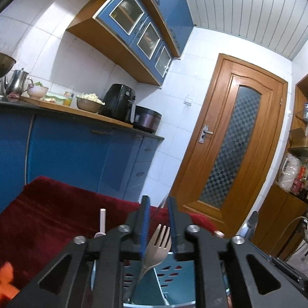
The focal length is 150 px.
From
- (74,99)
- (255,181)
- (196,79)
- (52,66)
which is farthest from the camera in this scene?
(196,79)

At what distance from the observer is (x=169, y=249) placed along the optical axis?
0.128 m

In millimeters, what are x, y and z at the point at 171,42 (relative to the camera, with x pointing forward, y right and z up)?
(1120, 152, 1102)

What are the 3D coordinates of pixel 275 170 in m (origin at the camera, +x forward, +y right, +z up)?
(1.038, 1.159, -0.144)

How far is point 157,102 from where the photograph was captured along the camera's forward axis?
4.969 ft

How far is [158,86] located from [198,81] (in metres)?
0.436

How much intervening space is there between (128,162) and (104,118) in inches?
19.82

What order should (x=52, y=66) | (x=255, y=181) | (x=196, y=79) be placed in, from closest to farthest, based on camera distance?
(x=52, y=66) < (x=255, y=181) < (x=196, y=79)

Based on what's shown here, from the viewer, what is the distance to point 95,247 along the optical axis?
0.062 metres

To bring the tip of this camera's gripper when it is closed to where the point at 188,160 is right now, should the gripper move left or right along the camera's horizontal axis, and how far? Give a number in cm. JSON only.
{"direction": "right", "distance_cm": 33.5}

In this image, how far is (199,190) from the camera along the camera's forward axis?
1380mm

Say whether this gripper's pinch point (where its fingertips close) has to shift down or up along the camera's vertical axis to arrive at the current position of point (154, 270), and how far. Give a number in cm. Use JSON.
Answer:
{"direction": "down", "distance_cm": 8.3}

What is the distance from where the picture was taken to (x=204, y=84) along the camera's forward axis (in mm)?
1337

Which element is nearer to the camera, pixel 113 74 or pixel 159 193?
pixel 113 74

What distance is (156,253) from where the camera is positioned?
0.403 ft

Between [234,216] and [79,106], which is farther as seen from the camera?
[234,216]

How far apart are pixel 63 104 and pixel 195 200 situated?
1.429m

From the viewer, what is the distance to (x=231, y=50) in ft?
3.923

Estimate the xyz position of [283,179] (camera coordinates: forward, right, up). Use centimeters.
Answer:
(85.0, 107.0, -19.2)

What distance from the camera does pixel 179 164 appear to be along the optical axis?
1452 mm

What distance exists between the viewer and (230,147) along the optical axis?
127.2cm

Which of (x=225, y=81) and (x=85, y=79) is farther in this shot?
(x=225, y=81)

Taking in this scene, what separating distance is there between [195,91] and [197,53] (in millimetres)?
521

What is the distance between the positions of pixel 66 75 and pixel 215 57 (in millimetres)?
1473

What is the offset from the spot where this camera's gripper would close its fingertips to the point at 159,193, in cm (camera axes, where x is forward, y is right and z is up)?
(140.1, 5.3, -38.2)

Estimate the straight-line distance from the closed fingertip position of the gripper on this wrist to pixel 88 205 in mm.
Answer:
267

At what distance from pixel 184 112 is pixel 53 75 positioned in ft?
3.985
